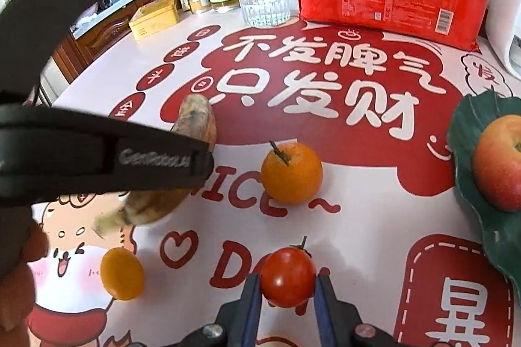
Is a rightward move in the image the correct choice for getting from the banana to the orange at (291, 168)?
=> yes
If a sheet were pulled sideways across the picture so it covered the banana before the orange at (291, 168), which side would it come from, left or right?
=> left
